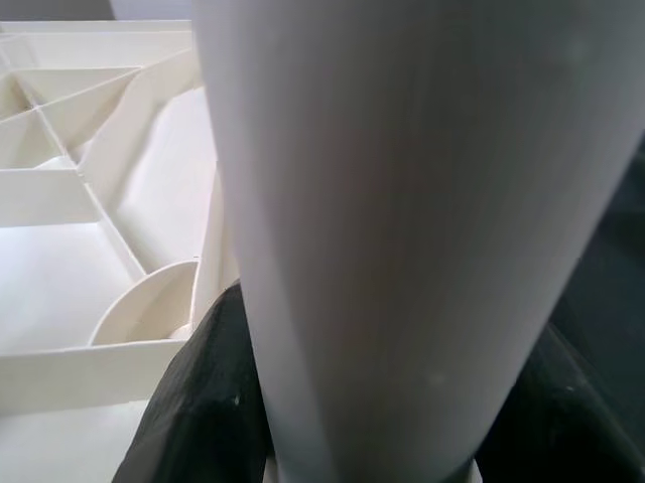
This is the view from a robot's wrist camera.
- 3D distance between the surface at (146, 271) and the surface at (271, 454): 138 millimeters
- the surface at (131, 302) depth estimate: 154 millimeters
- camera depth of the surface at (146, 271): 182 millimeters
- real distance the surface at (14, 332) to the surface at (157, 233): 73 millimeters
- the surface at (236, 361) z distance from camera: 61 millimeters
- the surface at (28, 417) depth value: 136 millimeters
- the surface at (14, 332) rearward offset from the surface at (271, 454): 82 millimeters
